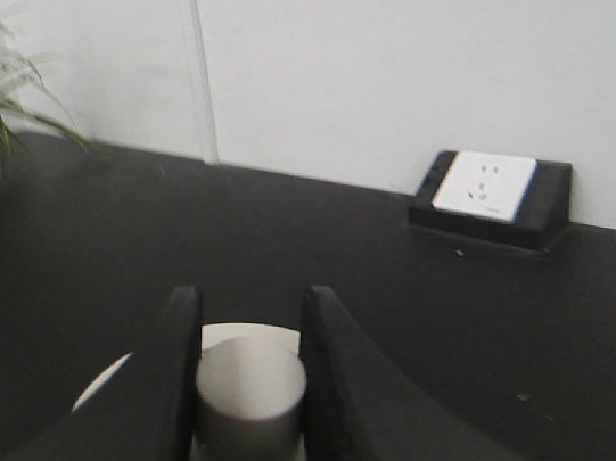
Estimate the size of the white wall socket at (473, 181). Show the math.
Physical size ≈ 8.6 cm
Endpoints: (445, 176), (525, 191)
Size in the image = √((525 - 445)² + (191 - 176)²) = 81 px
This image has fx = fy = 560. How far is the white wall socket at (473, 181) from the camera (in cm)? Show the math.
Depth = focal length × physical size / size in the image = 560 × 8.6 / 81 = 59.5 cm
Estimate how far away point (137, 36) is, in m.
1.064
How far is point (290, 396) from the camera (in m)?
0.101
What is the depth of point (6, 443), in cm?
40.1
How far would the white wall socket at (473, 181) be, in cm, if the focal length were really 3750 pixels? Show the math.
Depth = focal length × physical size / size in the image = 3750 × 8.6 / 81 = 398.1 cm
